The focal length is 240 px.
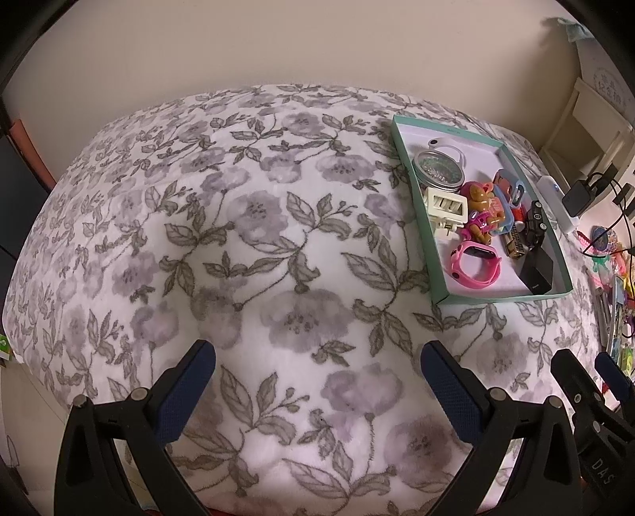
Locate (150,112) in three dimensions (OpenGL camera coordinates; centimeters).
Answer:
(-43.8, 42.4, -42.7)

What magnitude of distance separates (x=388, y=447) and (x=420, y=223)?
0.222 metres

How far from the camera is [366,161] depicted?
0.298 meters

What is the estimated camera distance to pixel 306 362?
195 mm

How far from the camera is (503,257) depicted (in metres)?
0.234

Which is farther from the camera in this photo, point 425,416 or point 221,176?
point 221,176

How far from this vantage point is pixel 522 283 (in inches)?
8.62

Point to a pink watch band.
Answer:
[475, 265]

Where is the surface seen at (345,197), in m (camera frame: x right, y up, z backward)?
(0.033, 0.087, -0.270)

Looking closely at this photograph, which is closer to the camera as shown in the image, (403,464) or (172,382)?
(172,382)

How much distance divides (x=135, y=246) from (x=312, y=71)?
48.4 centimetres

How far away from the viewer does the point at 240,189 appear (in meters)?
0.277

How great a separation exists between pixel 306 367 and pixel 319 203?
174 millimetres

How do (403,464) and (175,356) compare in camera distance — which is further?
(175,356)

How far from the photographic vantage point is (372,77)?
15.37 inches

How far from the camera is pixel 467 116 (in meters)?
0.381

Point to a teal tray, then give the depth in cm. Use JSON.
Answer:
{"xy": [435, 274], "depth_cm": 20.9}

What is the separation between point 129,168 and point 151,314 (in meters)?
0.310

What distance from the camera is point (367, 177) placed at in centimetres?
28.4
